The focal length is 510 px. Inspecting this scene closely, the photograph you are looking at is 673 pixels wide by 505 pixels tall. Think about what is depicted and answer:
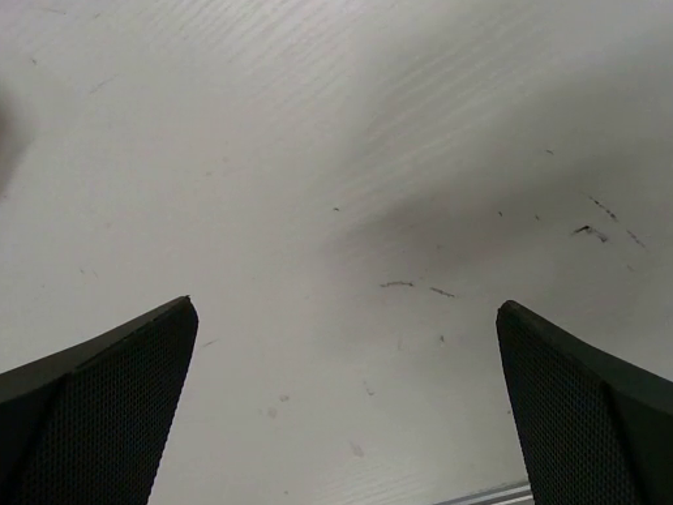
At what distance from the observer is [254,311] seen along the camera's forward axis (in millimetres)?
267

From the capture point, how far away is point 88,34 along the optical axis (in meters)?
0.22

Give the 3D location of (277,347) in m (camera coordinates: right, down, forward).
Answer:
(-0.031, 0.051, 0.275)

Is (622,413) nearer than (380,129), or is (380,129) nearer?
(622,413)

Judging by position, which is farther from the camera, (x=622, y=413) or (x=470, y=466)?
(x=470, y=466)

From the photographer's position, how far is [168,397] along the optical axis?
0.13 metres

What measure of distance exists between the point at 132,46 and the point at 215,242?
0.304 ft

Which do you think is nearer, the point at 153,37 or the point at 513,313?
the point at 513,313

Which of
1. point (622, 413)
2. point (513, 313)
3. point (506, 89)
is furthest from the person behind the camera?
point (506, 89)

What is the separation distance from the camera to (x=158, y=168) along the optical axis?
0.24 m

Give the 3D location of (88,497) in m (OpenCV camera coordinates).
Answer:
(-0.045, 0.045, 0.095)

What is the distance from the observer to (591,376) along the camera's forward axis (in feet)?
0.28

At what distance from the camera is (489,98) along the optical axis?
0.629ft

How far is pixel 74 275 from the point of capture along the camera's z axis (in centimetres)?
28.5

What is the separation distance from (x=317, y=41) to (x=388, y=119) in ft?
0.13

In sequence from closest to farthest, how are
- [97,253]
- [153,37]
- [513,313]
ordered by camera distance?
[513,313], [153,37], [97,253]

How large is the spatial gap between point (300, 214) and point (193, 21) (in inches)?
3.55

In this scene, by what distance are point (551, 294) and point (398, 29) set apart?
130 mm

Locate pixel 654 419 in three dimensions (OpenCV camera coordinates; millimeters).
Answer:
(44, 23, 67)

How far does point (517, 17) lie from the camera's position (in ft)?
0.58

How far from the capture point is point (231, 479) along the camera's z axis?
1.102ft

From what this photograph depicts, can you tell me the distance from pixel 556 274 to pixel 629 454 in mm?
155

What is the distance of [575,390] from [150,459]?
0.315 feet
